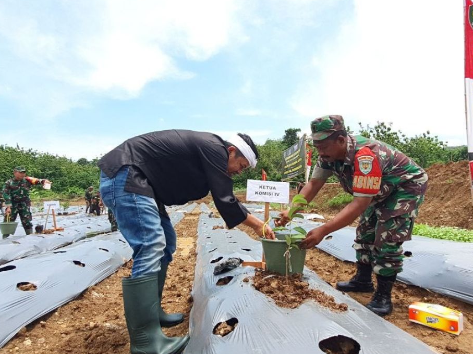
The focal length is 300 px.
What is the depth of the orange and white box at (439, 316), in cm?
202.7
